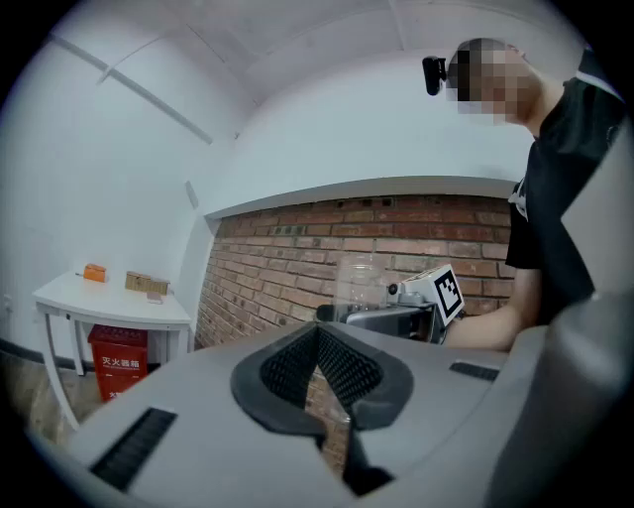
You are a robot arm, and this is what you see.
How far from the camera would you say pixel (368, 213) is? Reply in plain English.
Close to 546 millimetres.
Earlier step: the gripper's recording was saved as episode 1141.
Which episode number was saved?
Episode 1141.
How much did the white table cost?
Can't tell from the photo.
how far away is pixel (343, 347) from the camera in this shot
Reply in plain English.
78 millimetres, roughly.
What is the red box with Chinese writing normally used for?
It is normally used to store fire extinguishers.
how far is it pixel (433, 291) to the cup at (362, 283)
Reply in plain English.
I get 91 millimetres.
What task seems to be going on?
A person seems to be handling a clear container with hand-held grippers, perhaps to record a demonstration.
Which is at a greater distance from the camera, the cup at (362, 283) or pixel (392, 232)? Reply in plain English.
Pixel (392, 232) lies farther out.
